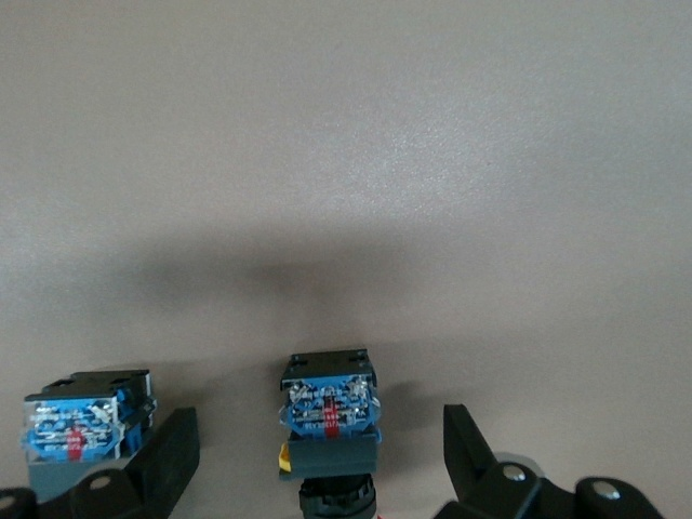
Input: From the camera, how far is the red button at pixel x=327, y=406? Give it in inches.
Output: 6.1 inches
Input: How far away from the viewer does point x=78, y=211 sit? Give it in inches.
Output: 6.7 inches
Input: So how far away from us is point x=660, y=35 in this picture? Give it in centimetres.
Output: 16.6 centimetres
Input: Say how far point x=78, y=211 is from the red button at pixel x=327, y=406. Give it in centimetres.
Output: 12.8 centimetres
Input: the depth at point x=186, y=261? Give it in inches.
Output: 6.8 inches
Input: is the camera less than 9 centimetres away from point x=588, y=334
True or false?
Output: false
